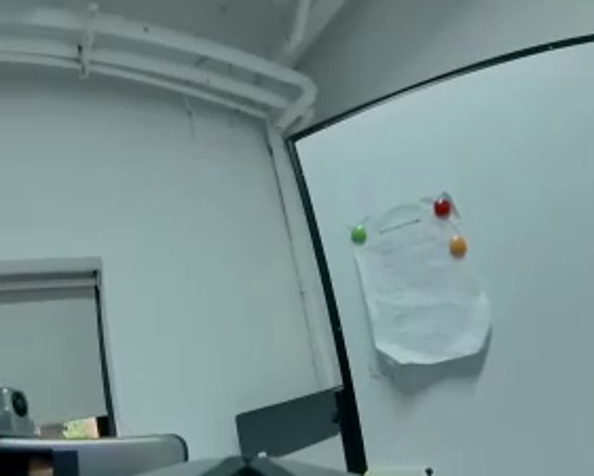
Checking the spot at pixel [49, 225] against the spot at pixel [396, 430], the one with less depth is the spot at pixel [396, 430].
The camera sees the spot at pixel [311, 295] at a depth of 2.01 m.
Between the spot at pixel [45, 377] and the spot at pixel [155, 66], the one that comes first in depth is the spot at pixel [45, 377].
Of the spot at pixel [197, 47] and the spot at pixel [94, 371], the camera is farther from the spot at pixel [197, 47].
